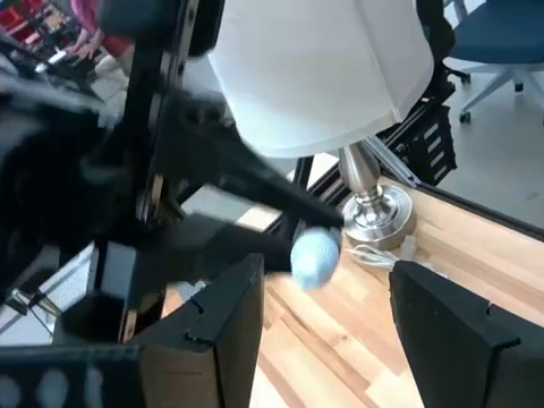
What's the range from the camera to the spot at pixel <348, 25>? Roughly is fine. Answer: Somewhere near 32 centimeters.
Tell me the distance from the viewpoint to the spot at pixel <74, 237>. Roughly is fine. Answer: Maybe 14 centimeters.
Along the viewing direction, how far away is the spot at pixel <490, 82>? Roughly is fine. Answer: Somewhere near 191 centimeters.
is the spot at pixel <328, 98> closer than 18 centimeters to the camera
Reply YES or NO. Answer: NO
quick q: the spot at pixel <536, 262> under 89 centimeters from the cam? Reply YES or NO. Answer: YES
